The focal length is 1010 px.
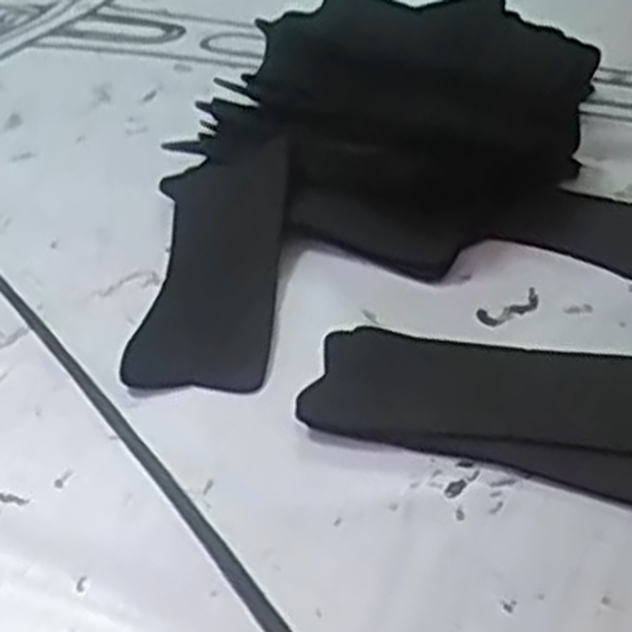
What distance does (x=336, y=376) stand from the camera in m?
0.475

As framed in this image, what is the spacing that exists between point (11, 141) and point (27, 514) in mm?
409

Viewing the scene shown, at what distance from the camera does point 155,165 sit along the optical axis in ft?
2.197

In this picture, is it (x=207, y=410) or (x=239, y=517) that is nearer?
(x=239, y=517)

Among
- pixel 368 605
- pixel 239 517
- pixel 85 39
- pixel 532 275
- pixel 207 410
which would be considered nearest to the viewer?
pixel 368 605

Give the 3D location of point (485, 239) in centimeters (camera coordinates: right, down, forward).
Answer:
(9.5, -4.3, 56.7)

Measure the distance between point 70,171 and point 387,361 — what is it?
12.72 inches

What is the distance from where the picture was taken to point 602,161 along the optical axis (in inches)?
25.41

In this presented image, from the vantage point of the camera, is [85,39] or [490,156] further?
[85,39]

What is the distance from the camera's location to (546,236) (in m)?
0.569

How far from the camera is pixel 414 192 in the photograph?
56.6cm

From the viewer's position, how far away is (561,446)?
1.379 feet

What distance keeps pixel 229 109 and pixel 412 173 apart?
164 mm

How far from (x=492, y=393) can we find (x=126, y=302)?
0.217 metres

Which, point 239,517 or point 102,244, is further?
point 102,244

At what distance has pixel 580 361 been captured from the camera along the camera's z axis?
464 millimetres

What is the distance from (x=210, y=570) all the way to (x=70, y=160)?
413mm

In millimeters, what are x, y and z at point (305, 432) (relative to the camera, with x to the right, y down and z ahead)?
(-5, 52, 453)

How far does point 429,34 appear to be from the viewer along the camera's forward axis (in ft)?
2.145

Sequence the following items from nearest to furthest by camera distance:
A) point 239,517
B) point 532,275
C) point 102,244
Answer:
point 239,517
point 532,275
point 102,244

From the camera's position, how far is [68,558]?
0.405 m

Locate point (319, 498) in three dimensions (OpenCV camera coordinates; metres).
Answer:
(0.001, 0.076, 0.420)

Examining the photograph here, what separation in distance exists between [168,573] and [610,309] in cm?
26.2
